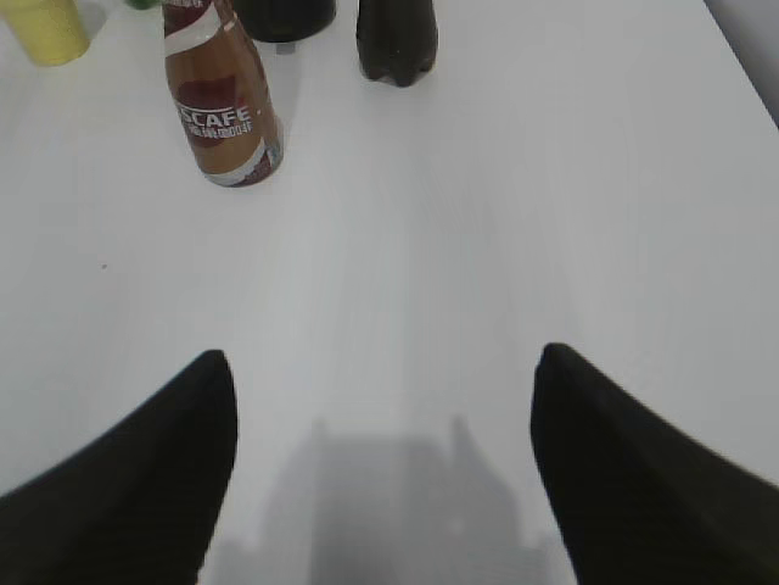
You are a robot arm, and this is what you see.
### Which has fewer pixel columns between it and the image's left edge: the cup or the cola bottle at x=396, y=29?
the cup

### In the camera's view, which way, left or right, should the cup be pushed to move it toward the gripper?
right

